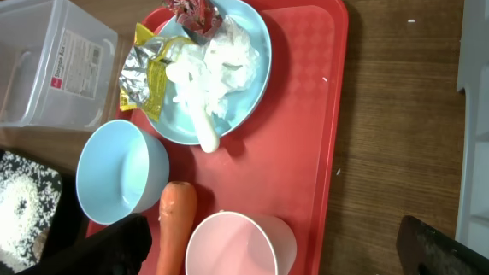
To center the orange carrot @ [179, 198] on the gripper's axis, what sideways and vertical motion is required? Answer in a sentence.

The in-plane displacement from the gripper axis to the orange carrot @ [179, 198] amounts to 9.5 centimetres to the left and 11.5 centimetres down.

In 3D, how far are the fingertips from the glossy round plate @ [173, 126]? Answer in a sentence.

Right now, the glossy round plate @ [173, 126] is 28.0 centimetres from the gripper tips.

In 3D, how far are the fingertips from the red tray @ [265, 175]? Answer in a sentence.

Right now, the red tray @ [265, 175] is 19.7 centimetres from the gripper tips.

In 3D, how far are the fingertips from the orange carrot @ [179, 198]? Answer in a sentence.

Right now, the orange carrot @ [179, 198] is 21.6 centimetres from the gripper tips.

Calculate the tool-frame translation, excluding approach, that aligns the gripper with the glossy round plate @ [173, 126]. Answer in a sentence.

To center the glossy round plate @ [173, 126] on the tool axis, the gripper moves 12.2 centimetres to the left and 7.3 centimetres down.

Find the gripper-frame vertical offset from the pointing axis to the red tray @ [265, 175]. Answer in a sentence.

The up/down offset of the red tray @ [265, 175] from the tool axis, in the gripper's frame, is 9.7 centimetres down.

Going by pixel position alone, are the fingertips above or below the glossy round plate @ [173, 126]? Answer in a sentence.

In the picture, the fingertips are below the glossy round plate @ [173, 126].

